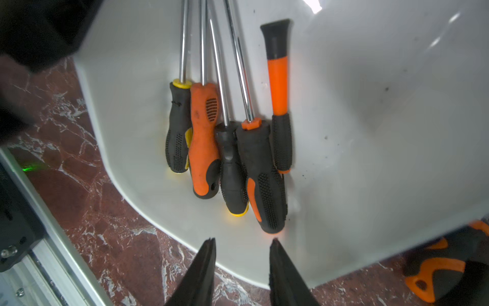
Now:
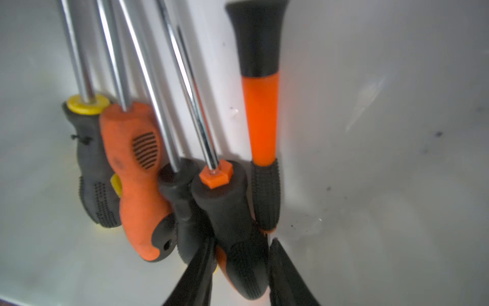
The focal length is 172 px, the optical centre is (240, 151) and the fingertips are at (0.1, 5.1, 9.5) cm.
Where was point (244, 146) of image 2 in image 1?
[268, 108]
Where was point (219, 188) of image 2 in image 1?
[252, 129]
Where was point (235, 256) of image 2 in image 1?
[260, 183]
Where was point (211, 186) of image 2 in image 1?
[248, 128]
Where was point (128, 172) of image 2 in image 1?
[201, 121]
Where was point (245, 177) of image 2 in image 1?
[269, 125]
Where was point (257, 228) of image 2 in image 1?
[276, 170]
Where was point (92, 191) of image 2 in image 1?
[174, 139]
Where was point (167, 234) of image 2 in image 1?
[214, 176]
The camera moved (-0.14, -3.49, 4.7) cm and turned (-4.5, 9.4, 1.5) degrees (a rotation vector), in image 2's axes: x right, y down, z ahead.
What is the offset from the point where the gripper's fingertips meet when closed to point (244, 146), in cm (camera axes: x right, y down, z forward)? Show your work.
In image 1: (268, 108)
Lens distortion: small, but non-square pixels can throw off triangulation
Depth: about 8.3 cm
Right of the camera = (x - centre x) * depth / focal length = (244 - 240) * 8.3 / 172 = 0.2 cm
Down from the camera = (y - centre y) * depth / focal length = (146 - 151) * 8.3 / 172 = -0.2 cm
Offset = (right, down, depth) - fingertips = (0.2, -0.2, 8.3) - (0.1, 5.1, 9.5) = (0.1, -5.3, -1.2) cm
Would closing now pinch that exact spot? no
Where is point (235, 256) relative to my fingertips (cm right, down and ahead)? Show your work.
In image 1: (260, 183)
Lens distortion: small
Without the rotation = (260, 183) rotated by (4.5, -9.4, -1.5) degrees = (232, 169)
Disparity in y = 169 - 256 = -87 px
Pixels from centre = 169 - 151 = 18 px
Depth = (focal length * move down - pixels from centre * move ahead) / disparity = (172 * (-3.49) - 18 * 4.7) / (-87) = (-600.28 - 84.6) / (-87) = -684.88 / (-87) = 7.9 cm
Right of the camera: about -0.2 cm
Down from the camera: about 4.5 cm
Offset = (right, down, depth) - fingertips = (-0.2, 4.5, 7.9) - (0.1, 5.1, 9.5) = (-0.3, -0.6, -1.6) cm
Would closing now pinch that exact spot? maybe
